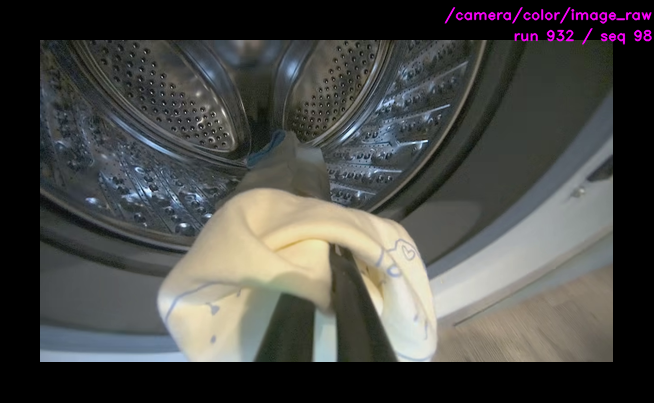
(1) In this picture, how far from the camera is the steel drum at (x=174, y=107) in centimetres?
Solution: 38.3 centimeters.
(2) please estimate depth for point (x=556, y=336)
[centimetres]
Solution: 51.4 centimeters.
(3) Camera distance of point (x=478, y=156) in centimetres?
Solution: 15.1 centimeters.
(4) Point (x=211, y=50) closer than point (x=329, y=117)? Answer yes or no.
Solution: Yes.
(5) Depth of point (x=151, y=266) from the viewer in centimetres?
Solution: 17.6 centimeters.
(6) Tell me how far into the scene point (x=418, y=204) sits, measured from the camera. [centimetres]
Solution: 19.4 centimeters.
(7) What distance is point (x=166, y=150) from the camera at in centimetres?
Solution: 40.5 centimeters.
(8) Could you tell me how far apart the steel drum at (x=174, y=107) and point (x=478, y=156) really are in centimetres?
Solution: 46.2 centimeters.
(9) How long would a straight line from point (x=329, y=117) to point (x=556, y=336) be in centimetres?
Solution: 77.8 centimeters.
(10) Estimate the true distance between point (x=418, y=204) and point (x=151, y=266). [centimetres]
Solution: 23.2 centimeters.
